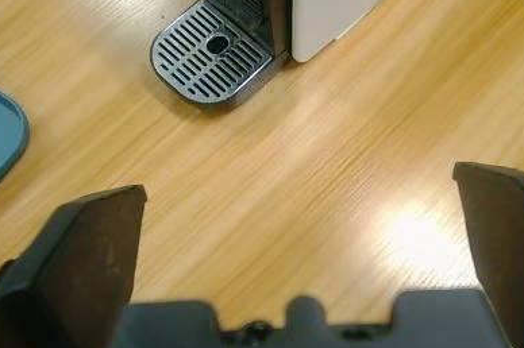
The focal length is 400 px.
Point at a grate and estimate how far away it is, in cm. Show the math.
Pixel: (201, 54)
Edge pixels: (174, 88), (237, 25)
Apparent size = √((237 − 174)² + (88 − 25)²) = 89 px
Actual size ≈ 7.4 cm
Depth = focal length × actual size / apparent size = 400 × 7.4 / 89 = 33.3 cm
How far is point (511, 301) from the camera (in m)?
0.096
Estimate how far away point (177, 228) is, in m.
0.311
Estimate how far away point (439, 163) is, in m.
0.331
